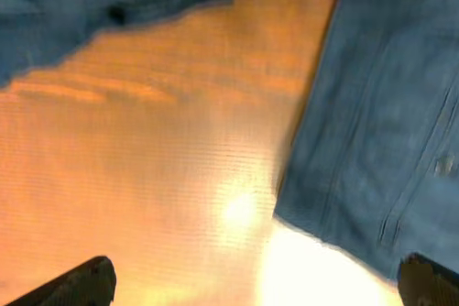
Prompt: Find the left/right offset of the shorts at pixel [419, 137] relative to the tips of the gripper. A rough figure will do.
Response: right: 13 cm

Prompt: how far is the shorts at pixel [419, 137] in front of gripper along the direction its pointing
A rough figure will do.
Response: 14 cm

